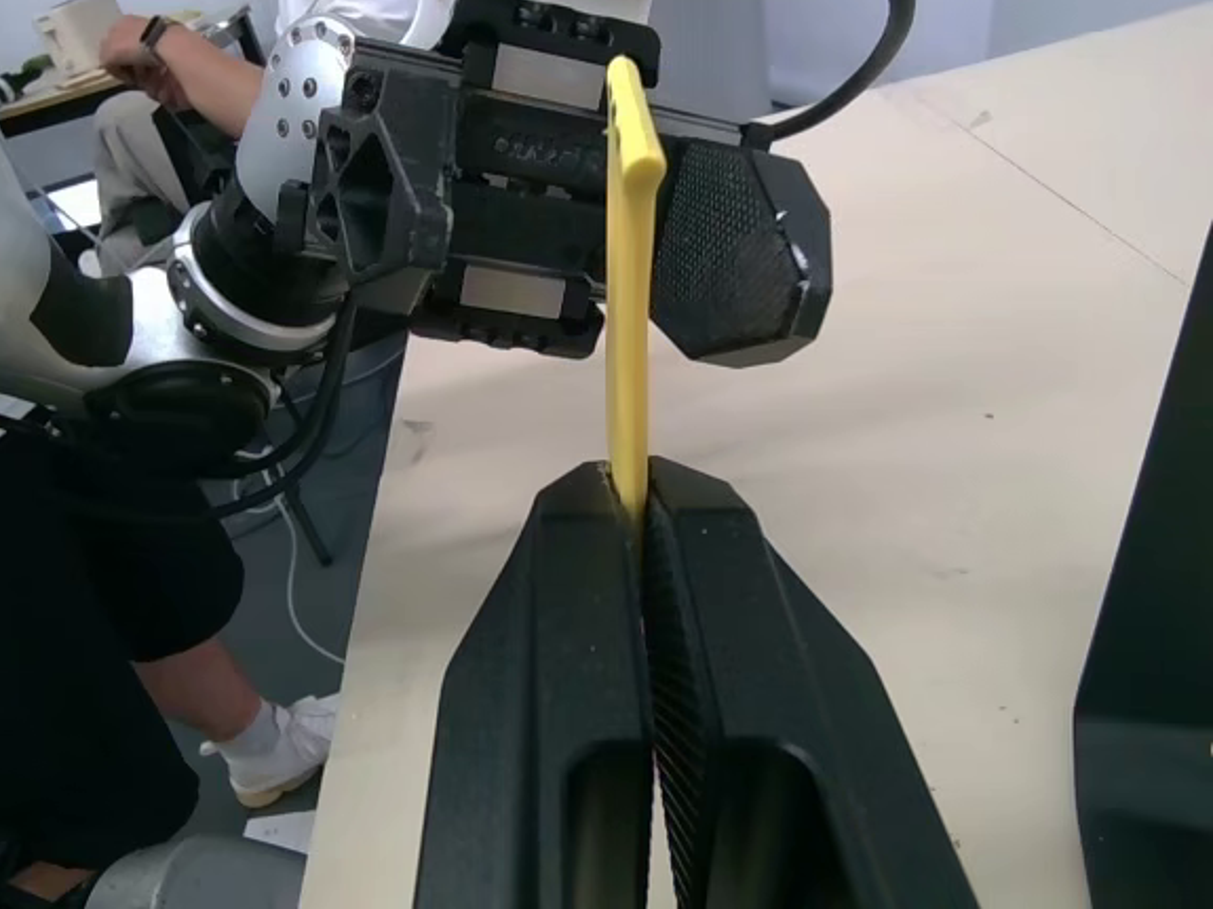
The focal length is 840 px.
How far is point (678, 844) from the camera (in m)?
0.068
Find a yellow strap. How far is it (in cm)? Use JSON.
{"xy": [633, 148], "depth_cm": 7.7}
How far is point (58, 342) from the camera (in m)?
0.288
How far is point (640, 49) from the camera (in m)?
0.165
